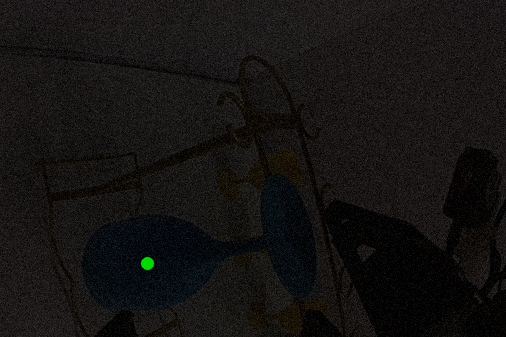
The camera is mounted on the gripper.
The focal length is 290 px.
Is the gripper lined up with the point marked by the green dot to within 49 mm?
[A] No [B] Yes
A

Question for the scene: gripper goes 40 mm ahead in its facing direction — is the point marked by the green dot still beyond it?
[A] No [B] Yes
B

